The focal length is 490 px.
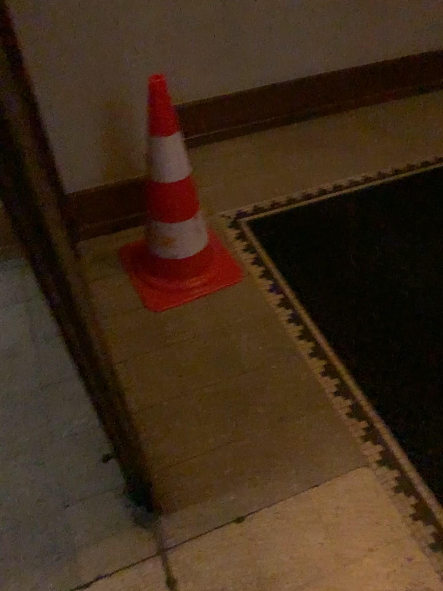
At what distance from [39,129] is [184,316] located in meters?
1.30

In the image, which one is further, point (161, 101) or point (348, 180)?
point (348, 180)

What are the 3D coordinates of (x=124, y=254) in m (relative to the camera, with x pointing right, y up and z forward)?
(-0.39, 0.14, 1.98)

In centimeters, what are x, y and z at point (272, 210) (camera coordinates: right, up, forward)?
(23, 35, 216)

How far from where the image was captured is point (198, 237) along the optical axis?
1.78 m

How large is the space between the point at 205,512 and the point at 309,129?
6.63 feet

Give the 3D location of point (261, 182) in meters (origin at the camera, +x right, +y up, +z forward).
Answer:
(0.19, 0.50, 2.30)

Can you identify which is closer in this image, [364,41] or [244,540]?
[244,540]

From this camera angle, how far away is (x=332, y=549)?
4.07ft

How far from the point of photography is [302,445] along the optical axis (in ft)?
4.67

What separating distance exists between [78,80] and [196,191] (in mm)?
737

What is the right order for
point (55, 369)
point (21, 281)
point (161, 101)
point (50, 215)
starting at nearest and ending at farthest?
point (50, 215), point (161, 101), point (55, 369), point (21, 281)

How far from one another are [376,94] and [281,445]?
2.13m

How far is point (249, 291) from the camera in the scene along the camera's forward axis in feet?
6.04

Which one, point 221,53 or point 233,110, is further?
point 233,110

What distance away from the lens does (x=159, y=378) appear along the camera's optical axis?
5.21 feet

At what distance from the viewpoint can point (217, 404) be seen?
4.99 ft

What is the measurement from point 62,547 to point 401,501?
2.95ft

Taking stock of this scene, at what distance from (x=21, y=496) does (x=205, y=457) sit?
52 cm

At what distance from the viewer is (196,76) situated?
90.0 inches

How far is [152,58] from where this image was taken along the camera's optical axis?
6.11 feet

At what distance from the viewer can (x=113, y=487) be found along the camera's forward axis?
1.35 meters

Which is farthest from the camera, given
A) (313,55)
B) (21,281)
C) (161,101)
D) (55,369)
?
(313,55)
